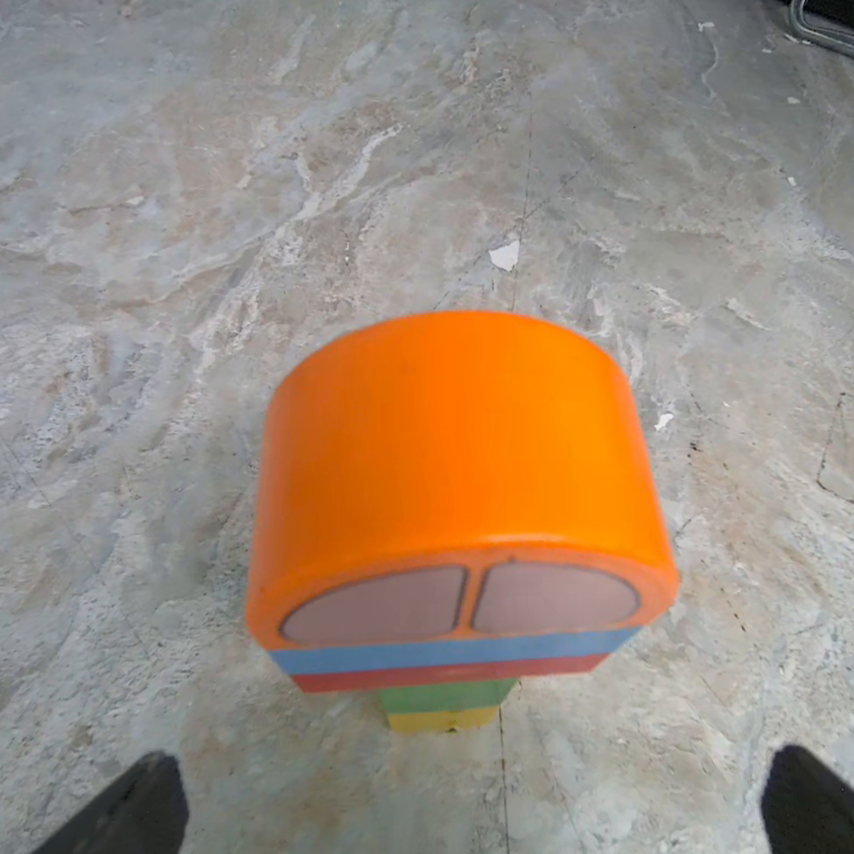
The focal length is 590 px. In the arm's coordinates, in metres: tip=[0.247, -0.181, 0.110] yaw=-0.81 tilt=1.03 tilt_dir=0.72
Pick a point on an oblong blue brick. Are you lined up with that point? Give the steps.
Oblong blue brick: pixel (574, 644)
Spot straight below the gripper: (449, 798)
Error right in the picture ≈ 0.015 m
Error up in the picture ≈ 0.016 m
Picture right, in the arm's axes = (cos(yaw), sin(yaw)) = (cos(-0.81), sin(-0.81)) = (0.689, -0.724)
Picture up, in the arm's axes = (-sin(yaw), cos(yaw)) = (0.724, 0.689)
Move = error right × picture right + error up × picture up = 0.015 × (0.689, -0.724) + 0.016 × (0.724, 0.689) = (0.022, 0.000) m
Goal = tip + move = (0.247, -0.181) + (0.022, 0.000) = (0.269, -0.181) m
Distance to move = √(0.022² + 0.000²) = 0.022 m
Lined up (within 0.02 m)? 0.022 ≥ 0.02, so no
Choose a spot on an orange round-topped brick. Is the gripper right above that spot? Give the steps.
Orange round-topped brick: pixel (458, 505)
Spot straight below the gripper: (449, 798)
Error right in the picture ≈ -0.005 m
Error up in the picture ≈ 0.019 m
Picture right, in the arm's axes = (cos(yaw), sin(yaw)) = (cos(-0.81), sin(-0.81)) = (0.689, -0.724)
Picture up, in the arm's axes = (-sin(yaw), cos(yaw)) = (0.724, 0.689)
Move = error right × picture right + error up × picture up = -0.005 × (0.689, -0.724) + 0.019 × (0.724, 0.689) = (0.010, 0.017) m
Goal = tip + move = (0.247, -0.181) + (0.010, 0.017) = (0.257, -0.164) m
Distance to move = √(0.010² + 0.017²) = 0.01972 m
Lined up (within 0.02 m)? 0.01972 < 0.02, so yes
